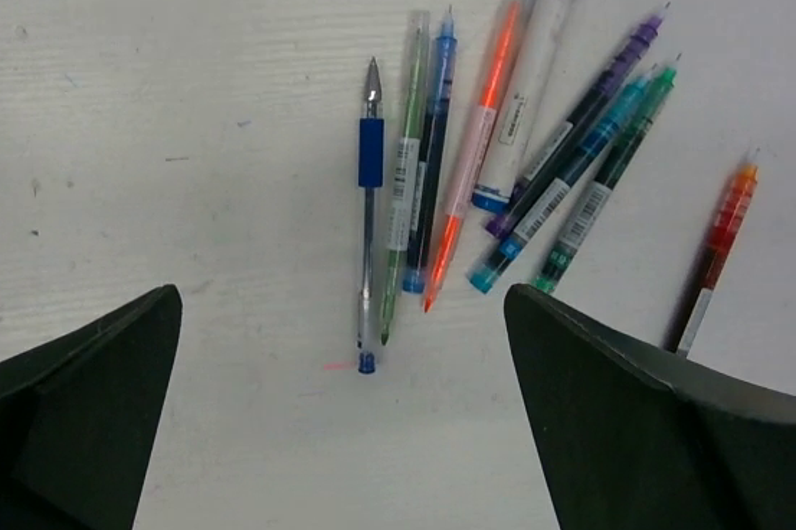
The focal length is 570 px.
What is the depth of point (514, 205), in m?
0.245
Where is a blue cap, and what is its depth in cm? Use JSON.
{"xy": [366, 359], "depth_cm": 25.5}
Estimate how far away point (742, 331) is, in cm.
26.2
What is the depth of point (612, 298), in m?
0.258
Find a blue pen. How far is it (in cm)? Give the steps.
Position in the image: (494, 265)
Edge pixels: (475, 287), (654, 70)
Apparent span = sqrt((654 - 475)^2 + (287 - 70)^2) = 281 px
Physical span: about 12.1 cm
Distance from the camera = focal length * physical span / apparent span = 570 * 12.1 / 281 = 24.5 cm
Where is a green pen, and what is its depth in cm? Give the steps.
Position in the image: (419, 39)
Edge pixels: (386, 342), (423, 11)
Apparent span = sqrt((423 - 386)^2 + (342 - 11)^2) = 333 px
Physical span: about 14.5 cm
Distance from the camera = focal length * physical span / apparent span = 570 * 14.5 / 333 = 24.8 cm
